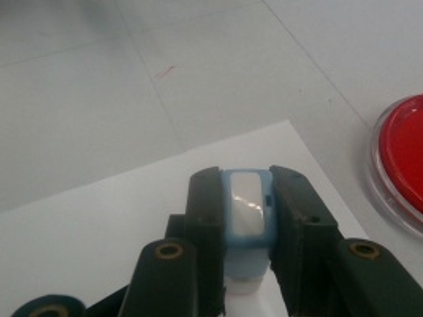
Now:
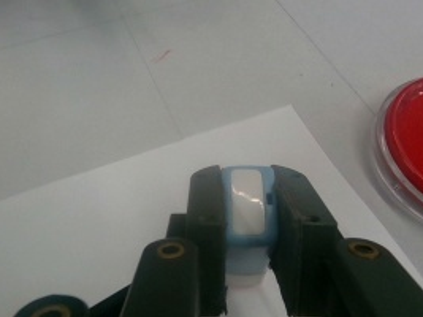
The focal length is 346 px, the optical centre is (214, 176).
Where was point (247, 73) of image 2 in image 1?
[248, 89]
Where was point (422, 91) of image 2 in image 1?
[415, 108]
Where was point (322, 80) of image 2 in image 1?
[320, 96]
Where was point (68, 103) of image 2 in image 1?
[77, 116]
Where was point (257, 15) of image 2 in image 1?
[259, 32]
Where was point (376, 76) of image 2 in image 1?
[372, 93]
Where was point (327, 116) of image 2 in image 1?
[324, 131]
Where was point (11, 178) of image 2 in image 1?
[21, 187]
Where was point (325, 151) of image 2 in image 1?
[322, 165]
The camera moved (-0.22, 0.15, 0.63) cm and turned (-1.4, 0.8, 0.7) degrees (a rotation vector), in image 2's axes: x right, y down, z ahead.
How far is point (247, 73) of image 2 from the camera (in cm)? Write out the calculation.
Match in image 1: (248, 89)
Lens distortion: small
With the camera's turn undone = (248, 89) rotated by (1.4, -0.8, -0.7) degrees = (242, 80)
Disparity in y = 80 − 73 = 7 px, too small to triangulate
Depth ≈ 18.1 cm
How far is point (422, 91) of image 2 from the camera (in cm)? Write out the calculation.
Match in image 1: (415, 108)
Lens distortion: small
With the camera's turn undone = (415, 108) rotated by (1.4, -0.8, -0.7) degrees = (409, 97)
Disparity in x = 409 − 422 = -13 px
Pixels from centre = 409 − 214 = 195 px
Depth = (focal length × move right − pixels from centre × move ahead) / disparity = (346 × (-0.22) − 195 × 0.63) / (-13) = (-76.12 − 122.85) / (-13) = -198.97 / (-13) = 15.3 cm
